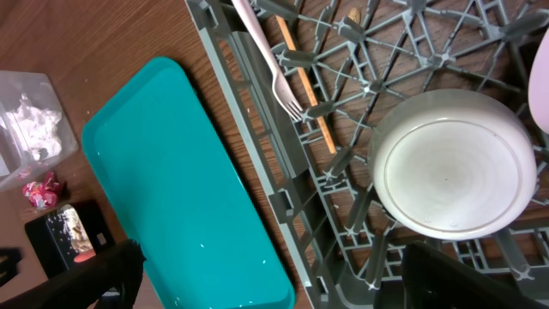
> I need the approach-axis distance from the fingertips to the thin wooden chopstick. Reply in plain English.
Approximately 0.236 meters.
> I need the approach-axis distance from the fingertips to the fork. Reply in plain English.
Approximately 0.232 meters.
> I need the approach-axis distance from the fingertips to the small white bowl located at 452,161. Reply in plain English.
Approximately 0.097 meters.
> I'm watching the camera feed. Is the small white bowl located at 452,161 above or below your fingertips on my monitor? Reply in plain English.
In the photo, the small white bowl located at 452,161 is above the fingertips.
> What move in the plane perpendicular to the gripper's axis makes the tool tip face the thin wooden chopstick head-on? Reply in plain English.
0.010 meters to the right and 0.072 meters up should do it.
